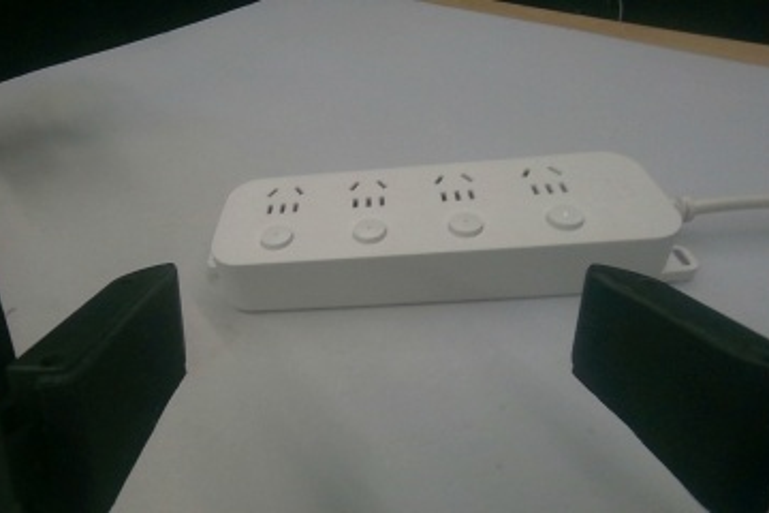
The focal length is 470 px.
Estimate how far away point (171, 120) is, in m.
0.388
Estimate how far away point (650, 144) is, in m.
0.285
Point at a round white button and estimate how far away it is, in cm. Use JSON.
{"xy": [565, 216], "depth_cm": 19.5}
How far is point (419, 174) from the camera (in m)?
0.234
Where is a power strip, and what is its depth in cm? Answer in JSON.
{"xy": [475, 229], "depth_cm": 19.6}
